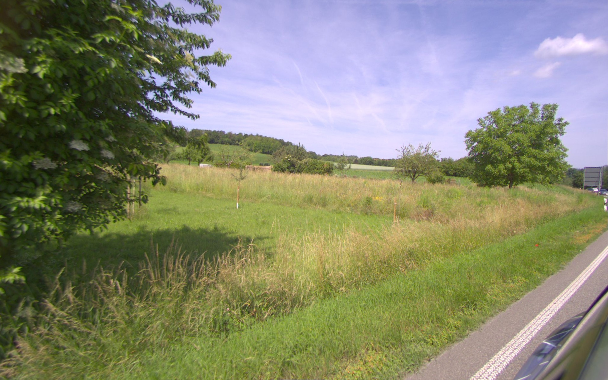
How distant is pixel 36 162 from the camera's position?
2.84 m

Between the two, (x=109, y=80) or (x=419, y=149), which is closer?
(x=109, y=80)

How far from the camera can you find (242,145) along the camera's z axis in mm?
53953

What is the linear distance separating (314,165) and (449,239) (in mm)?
42688

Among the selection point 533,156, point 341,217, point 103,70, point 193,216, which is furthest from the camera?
point 533,156

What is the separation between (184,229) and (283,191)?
9.44 metres

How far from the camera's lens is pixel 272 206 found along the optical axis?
17.4 m

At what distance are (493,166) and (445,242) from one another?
2858cm

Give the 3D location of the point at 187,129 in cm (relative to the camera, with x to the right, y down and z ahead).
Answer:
(-179, -87, 500)

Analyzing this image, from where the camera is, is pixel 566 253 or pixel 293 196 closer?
pixel 566 253

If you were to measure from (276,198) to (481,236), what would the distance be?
12.2 m

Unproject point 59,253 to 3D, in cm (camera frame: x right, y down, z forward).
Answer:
(-632, 170, 824)

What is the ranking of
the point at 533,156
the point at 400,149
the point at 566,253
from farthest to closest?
the point at 400,149 → the point at 533,156 → the point at 566,253

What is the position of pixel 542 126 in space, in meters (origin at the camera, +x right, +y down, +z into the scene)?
(24.02, -5.71, 31.13)

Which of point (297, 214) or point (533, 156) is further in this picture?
point (533, 156)

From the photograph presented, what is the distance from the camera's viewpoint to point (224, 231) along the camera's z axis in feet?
36.9

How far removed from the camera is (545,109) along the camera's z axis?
32544 mm

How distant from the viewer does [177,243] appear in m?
9.63

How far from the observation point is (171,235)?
1057 cm

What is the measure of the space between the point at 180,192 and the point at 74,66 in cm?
2038

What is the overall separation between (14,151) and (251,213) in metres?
12.2

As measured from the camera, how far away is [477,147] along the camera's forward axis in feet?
114

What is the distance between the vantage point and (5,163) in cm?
269
